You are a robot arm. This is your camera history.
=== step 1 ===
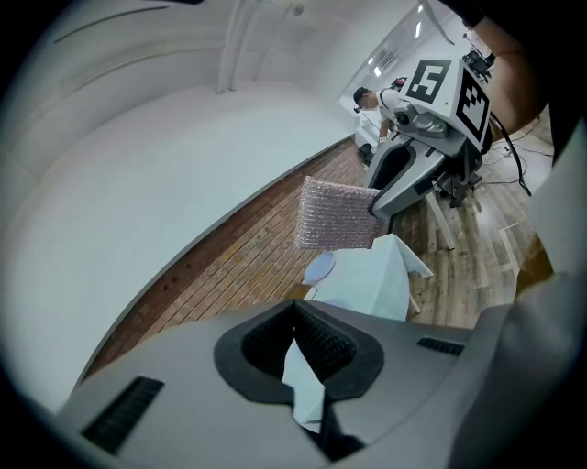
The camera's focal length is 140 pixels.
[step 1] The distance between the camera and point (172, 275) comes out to 64.2 centimetres.
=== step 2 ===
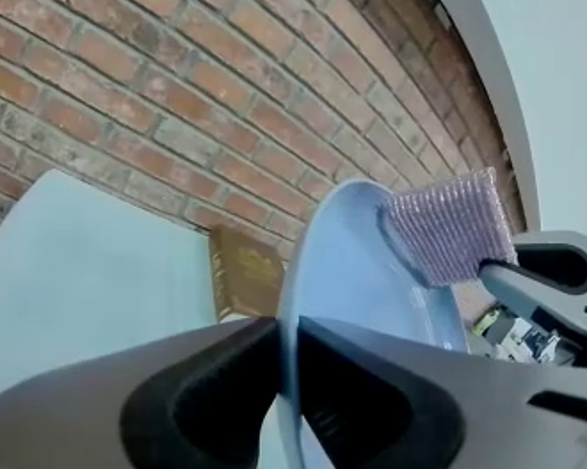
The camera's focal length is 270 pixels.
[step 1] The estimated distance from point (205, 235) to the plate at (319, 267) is 73.4 centimetres.
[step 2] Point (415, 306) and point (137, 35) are 47.8 centimetres apart.
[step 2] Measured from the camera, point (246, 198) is 53.1 centimetres away.
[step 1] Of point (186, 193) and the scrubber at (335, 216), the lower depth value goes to the scrubber at (335, 216).
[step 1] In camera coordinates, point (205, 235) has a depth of 74.2 centimetres.
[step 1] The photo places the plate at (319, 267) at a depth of 88.5 centimetres.
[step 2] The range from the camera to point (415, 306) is 21.1 centimetres.
